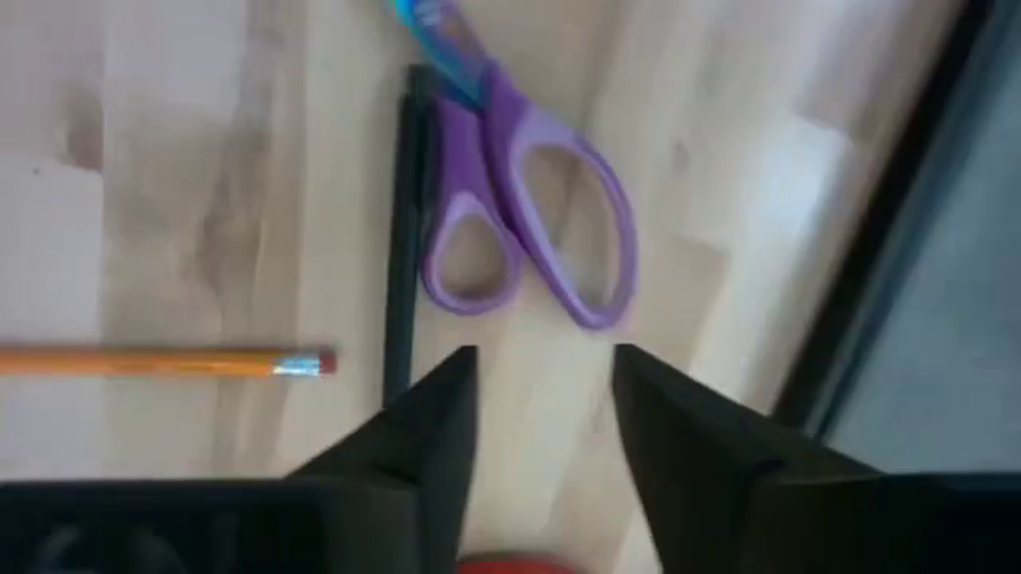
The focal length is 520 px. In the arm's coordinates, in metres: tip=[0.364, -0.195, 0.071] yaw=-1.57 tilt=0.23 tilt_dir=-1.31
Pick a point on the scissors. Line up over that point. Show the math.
Scissors: at (495, 126)
Spot straight below the gripper: (486, 268)
Offset right in the image ~ 0.001 m
Offset up in the image ~ 0.050 m
Image right, in the arm's axes = (cos(yaw), sin(yaw)) = (cos(-1.57), sin(-1.57)) = (0.001, -1.000)
Image up, in the arm's axes = (-sin(yaw), cos(yaw)) = (1.000, 0.001)
Move = offset right * image right + offset up * image up = 0.001 * (0.001, -1.000) + 0.050 * (1.000, 0.001) = (0.050, -0.001) m
New position = tip + move = (0.364, -0.195) + (0.050, -0.001) = (0.414, -0.196) m
Distance to move = sqrt(0.050**2 + (-0.001)**2) = 0.050 m
Lined up before moving (within 0.02 m)? 0.050 >= 0.02, so no
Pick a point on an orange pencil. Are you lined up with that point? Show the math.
Orange pencil: at (72, 361)
Spot straight below the gripper: (486, 268)
Offset right in the image ~ -0.137 m
Offset up in the image ~ -0.022 m
Image right, in the arm's axes = (cos(yaw), sin(yaw)) = (cos(-1.57), sin(-1.57)) = (0.001, -1.000)
Image up, in the arm's axes = (-sin(yaw), cos(yaw)) = (1.000, 0.001)
Move = offset right * image right + offset up * image up = -0.137 * (0.001, -1.000) + (-0.022) * (1.000, 0.001) = (-0.022, 0.137) m
New position = tip + move = (0.364, -0.195) + (-0.022, 0.137) = (0.342, -0.058) m
Distance to move = sqrt((-0.022)**2 + 0.137**2) = 0.139 m
Lined up (within 0.02 m)? 0.139 >= 0.02, so no
